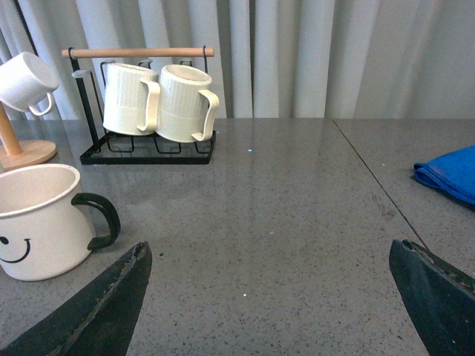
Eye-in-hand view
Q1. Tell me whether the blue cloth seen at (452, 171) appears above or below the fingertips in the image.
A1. Above

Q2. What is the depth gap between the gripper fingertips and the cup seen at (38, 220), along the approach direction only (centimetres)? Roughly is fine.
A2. ~13 centimetres

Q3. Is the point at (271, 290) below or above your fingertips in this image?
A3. Below

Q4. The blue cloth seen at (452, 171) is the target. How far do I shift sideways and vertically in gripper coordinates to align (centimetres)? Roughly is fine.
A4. Right by 29 centimetres, then down by 12 centimetres

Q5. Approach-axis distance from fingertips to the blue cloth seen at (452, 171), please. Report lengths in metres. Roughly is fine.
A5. ~0.28 metres

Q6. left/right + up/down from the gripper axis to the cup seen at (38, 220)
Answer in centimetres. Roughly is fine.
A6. Left by 18 centimetres, then down by 9 centimetres

